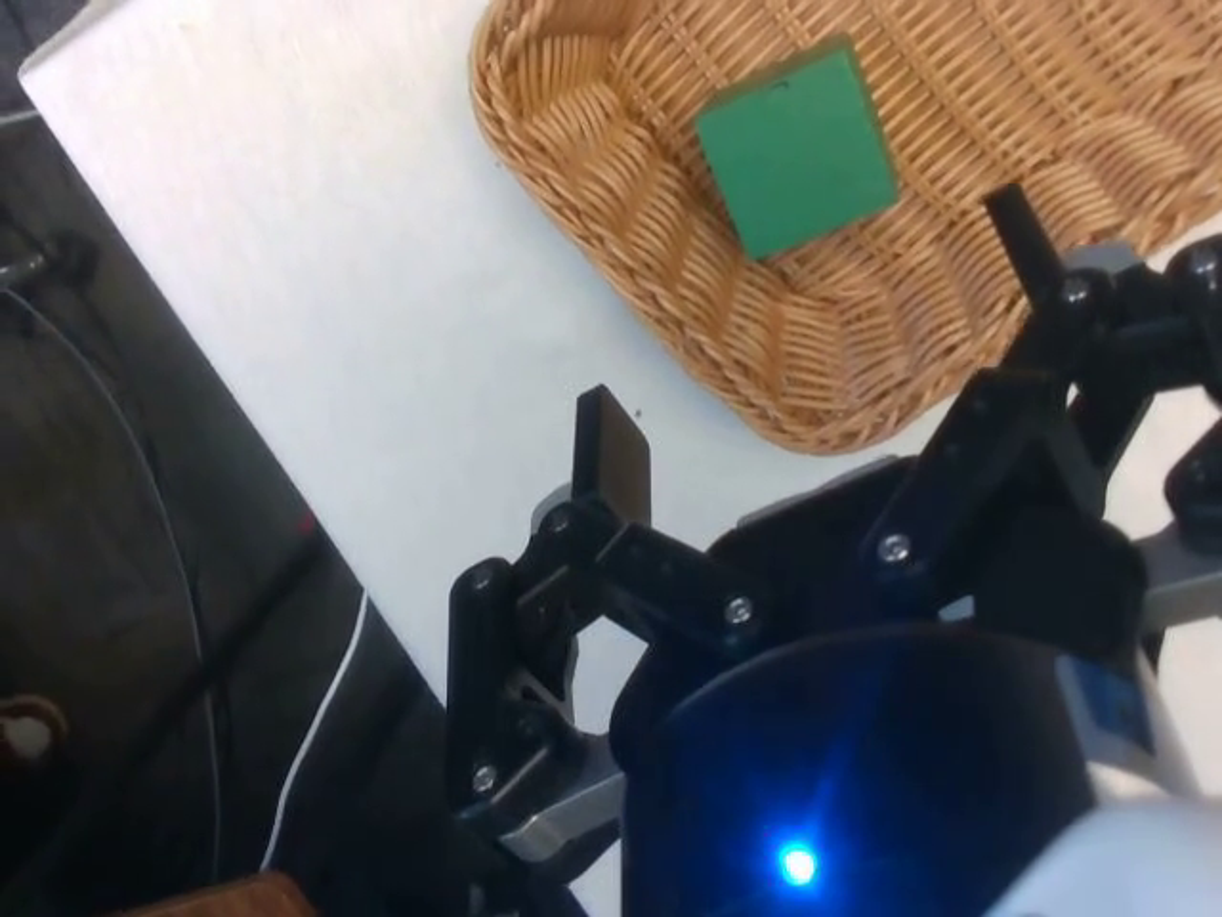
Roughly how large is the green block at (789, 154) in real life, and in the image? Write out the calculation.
Physical size ≈ 5.2 cm
Edge pixels: (716, 186), (874, 118)
Apparent size = √((874 - 716)² + (186 - 118)²) = 172 px
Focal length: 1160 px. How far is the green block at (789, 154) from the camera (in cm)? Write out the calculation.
Distance from the camera = focal length · physical size / apparent size = 1160 · 5.2 / 172 = 35.1 cm
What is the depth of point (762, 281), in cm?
43.2
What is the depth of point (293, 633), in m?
1.458
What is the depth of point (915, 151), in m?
0.407
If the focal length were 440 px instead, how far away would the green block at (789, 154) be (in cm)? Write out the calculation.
Distance from the camera = focal length · physical size / apparent size = 440 · 5.2 / 172 = 13.3 cm
